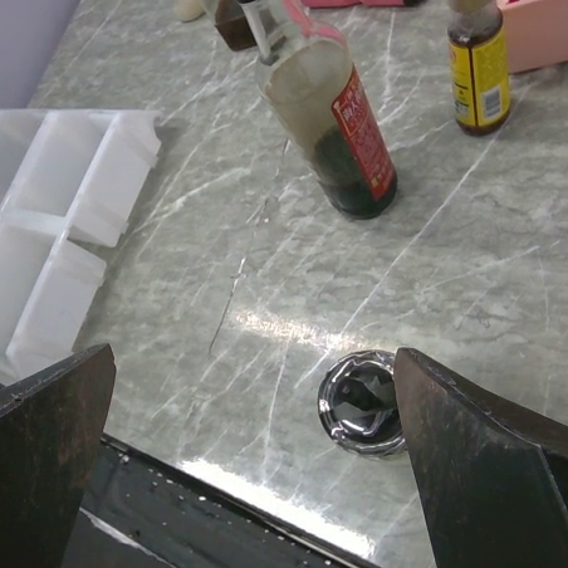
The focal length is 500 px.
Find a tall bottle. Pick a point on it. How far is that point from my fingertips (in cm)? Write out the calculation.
Where the fingertips would meet: at (250, 360), depth ≈ 14.9 cm
Tall bottle: at (311, 84), depth ≈ 31.0 cm
Ahead = object depth − fingertip depth = 31.0 − 14.9 = 16.1 cm
Right of the fingertips ≈ 3.2 cm
Down from the fingertips ≈ -15.4 cm
Total distance = √(ahead² + right² + down²) = √(16.1² + 3.2² + (-15.4)²) = 22.5 cm
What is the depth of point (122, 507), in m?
0.46
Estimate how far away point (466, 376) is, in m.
0.37
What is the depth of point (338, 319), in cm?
43.3
